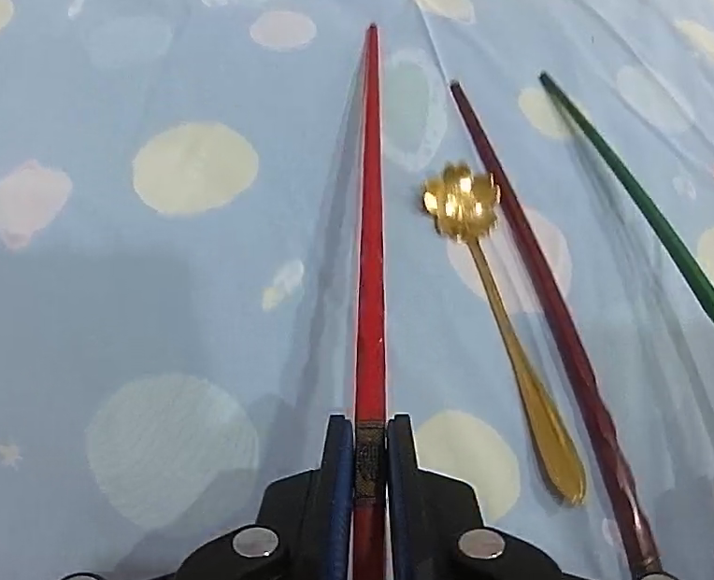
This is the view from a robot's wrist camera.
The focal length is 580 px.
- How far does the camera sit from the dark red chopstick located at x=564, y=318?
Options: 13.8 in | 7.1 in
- 7.1 in
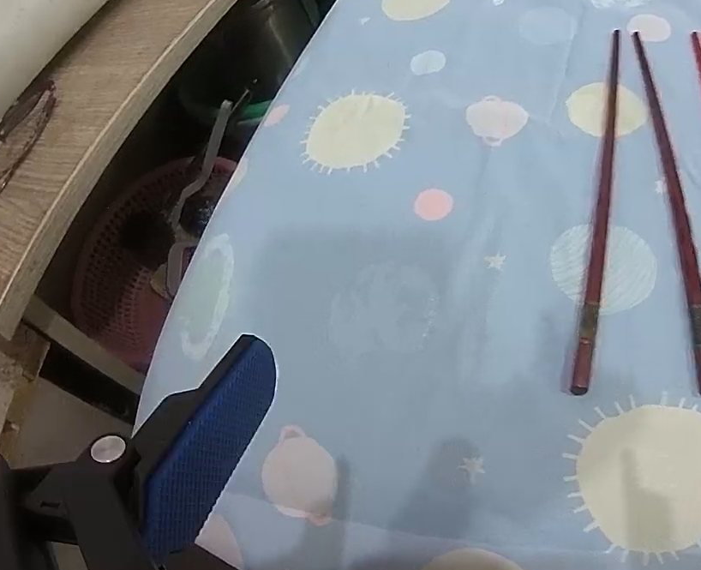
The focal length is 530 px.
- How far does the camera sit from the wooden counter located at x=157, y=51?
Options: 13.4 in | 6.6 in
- 13.4 in
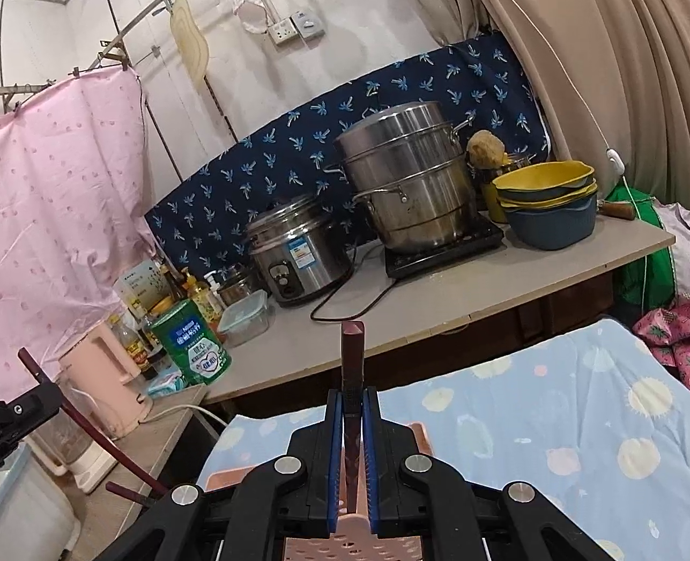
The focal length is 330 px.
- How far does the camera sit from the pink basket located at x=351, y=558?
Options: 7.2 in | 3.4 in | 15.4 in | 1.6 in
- 7.2 in
